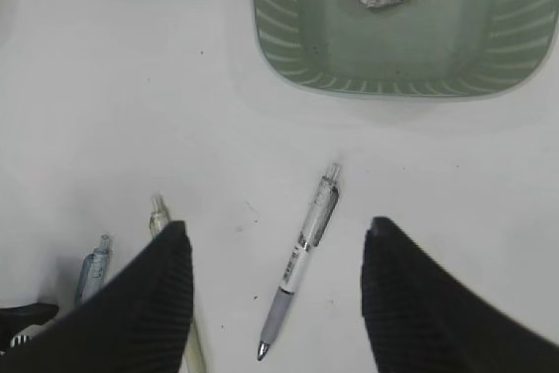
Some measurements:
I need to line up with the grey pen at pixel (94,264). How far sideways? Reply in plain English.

Roughly 13.2 cm left.

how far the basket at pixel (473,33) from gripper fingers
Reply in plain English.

approx 24.7 cm

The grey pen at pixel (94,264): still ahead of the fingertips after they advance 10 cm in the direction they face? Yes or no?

Yes.

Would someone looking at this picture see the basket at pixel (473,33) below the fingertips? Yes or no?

No.

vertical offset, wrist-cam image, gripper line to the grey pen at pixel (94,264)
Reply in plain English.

Estimate: 17.2 cm down.

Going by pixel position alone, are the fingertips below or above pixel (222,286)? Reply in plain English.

The fingertips appear above pixel (222,286) in the picture.

